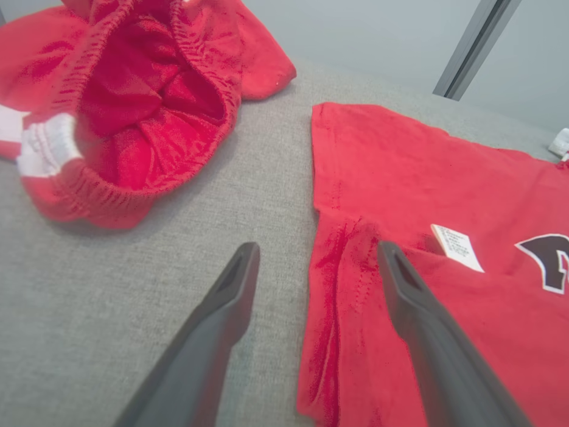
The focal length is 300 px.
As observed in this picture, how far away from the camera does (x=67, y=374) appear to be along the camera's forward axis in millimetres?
121

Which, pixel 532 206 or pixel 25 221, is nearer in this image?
pixel 25 221

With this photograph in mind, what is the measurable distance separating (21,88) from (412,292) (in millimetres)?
265

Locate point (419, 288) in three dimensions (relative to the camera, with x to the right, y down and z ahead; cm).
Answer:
(3.7, 2.1, 8.0)

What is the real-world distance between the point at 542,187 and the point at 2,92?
0.39 meters

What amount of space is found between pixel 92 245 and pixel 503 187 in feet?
0.88

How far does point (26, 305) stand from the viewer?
13.3cm

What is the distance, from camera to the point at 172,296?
0.468 ft

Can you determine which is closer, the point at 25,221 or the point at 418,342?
the point at 418,342

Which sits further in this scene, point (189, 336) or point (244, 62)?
point (244, 62)

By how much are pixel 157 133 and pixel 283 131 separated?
0.09 metres

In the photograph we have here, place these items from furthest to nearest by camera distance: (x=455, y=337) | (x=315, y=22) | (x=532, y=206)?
(x=315, y=22), (x=532, y=206), (x=455, y=337)

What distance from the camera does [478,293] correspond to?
0.459 feet

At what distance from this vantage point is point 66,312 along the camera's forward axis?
134 mm

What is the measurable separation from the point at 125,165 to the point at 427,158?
7.85 inches

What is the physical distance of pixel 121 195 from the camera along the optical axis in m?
0.13

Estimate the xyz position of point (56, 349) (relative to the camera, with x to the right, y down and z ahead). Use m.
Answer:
(-0.088, 0.053, 0.125)

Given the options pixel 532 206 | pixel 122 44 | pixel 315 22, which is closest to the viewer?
pixel 122 44

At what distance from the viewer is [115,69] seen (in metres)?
0.16

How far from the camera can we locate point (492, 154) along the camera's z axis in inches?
9.41

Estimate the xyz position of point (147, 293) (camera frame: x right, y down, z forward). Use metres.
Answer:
(-0.060, 0.036, 0.142)

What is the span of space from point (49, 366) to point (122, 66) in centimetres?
14.4

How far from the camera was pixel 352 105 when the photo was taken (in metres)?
0.23
